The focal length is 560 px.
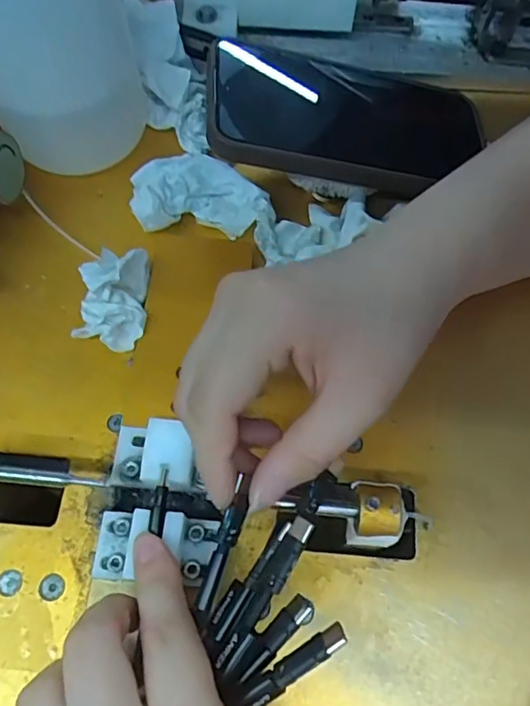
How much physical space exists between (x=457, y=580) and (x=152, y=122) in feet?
0.988

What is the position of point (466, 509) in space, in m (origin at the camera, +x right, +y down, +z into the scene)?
(0.090, 0.070, 0.248)

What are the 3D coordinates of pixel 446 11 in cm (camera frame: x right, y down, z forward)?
(11.7, -22.0, 35.8)

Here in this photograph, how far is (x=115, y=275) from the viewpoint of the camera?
25.4 cm

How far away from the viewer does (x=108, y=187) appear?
0.316 m

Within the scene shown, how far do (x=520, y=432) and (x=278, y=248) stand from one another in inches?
5.88

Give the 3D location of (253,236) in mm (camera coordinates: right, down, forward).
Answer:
(-6, -62, 297)

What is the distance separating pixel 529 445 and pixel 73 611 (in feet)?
0.700

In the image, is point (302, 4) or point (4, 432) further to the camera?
point (302, 4)

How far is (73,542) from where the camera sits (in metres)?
0.238

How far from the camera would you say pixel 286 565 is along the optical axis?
0.182 m

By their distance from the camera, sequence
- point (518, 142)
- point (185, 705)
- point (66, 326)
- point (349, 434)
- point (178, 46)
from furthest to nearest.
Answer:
1. point (178, 46)
2. point (66, 326)
3. point (518, 142)
4. point (349, 434)
5. point (185, 705)

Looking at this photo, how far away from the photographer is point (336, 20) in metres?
0.338

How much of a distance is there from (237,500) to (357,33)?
30.6 cm

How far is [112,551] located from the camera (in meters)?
0.223

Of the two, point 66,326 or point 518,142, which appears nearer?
point 518,142

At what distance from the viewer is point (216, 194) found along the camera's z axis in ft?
0.980

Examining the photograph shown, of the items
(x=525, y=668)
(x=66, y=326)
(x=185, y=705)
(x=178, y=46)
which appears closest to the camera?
(x=185, y=705)

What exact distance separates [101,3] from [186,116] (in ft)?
0.232

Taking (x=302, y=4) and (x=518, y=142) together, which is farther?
(x=302, y=4)

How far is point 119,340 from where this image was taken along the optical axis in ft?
0.888

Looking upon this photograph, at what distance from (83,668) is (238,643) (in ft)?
0.156

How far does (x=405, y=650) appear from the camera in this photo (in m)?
0.222
